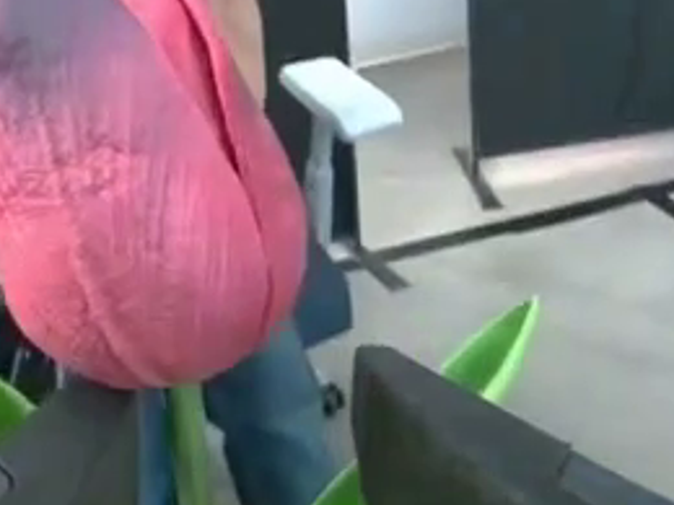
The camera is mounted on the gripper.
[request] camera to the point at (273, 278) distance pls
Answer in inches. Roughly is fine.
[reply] Approx. 4 in
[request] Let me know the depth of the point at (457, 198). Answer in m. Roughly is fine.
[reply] Approx. 2.59 m
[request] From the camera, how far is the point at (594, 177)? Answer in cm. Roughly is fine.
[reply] Approx. 263 cm
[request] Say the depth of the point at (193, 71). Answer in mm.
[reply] Approx. 94 mm
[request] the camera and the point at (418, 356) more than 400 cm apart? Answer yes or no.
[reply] No
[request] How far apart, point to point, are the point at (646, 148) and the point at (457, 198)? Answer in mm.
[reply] Approx. 621 mm
